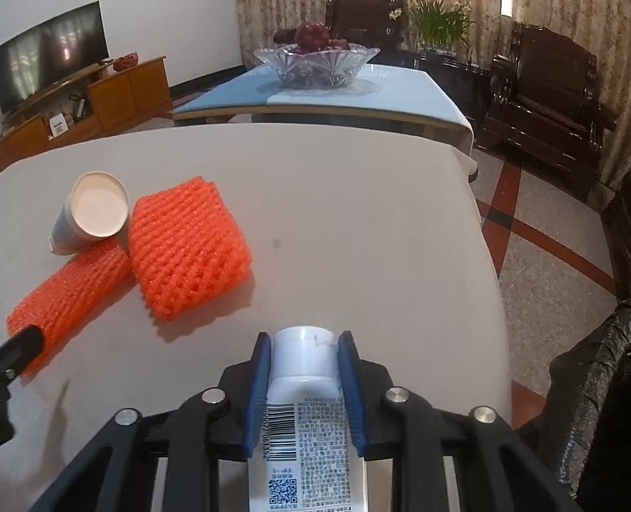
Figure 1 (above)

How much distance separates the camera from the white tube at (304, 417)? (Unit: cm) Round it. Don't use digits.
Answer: Nine centimetres.
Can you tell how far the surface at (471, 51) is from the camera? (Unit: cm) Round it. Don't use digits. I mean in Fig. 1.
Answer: One hundred seventy-four centimetres.
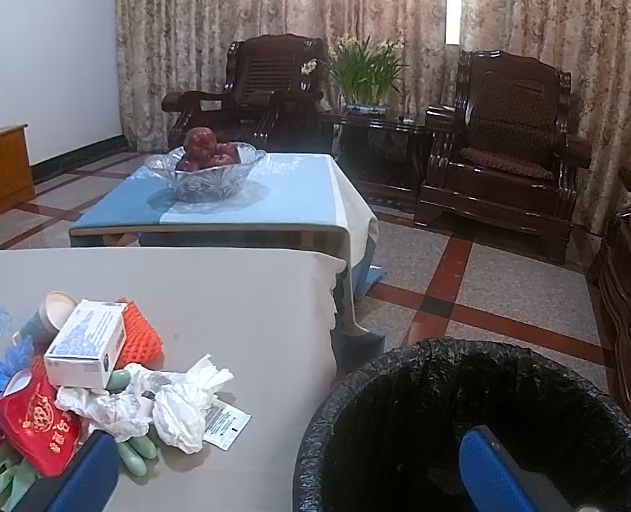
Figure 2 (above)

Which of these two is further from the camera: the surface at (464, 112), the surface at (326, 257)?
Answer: The surface at (464, 112).
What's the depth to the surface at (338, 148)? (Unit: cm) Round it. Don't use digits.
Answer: Two hundred sixty-five centimetres.
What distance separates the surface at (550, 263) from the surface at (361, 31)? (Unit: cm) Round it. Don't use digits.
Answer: One hundred ninety-three centimetres.
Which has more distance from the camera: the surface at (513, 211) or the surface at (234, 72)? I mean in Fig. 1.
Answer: The surface at (234, 72).
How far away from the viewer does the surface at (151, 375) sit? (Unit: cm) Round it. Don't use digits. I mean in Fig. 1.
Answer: Thirteen centimetres.
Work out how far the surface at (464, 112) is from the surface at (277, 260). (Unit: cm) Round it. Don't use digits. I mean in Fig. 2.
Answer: Two hundred twenty centimetres.
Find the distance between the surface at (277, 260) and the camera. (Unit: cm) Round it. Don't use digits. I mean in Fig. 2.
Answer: Sixty-four centimetres.
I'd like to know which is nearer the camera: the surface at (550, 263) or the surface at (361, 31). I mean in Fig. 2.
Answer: The surface at (550, 263).
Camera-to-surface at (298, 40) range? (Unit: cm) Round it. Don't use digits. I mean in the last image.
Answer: Two hundred sixty-nine centimetres.
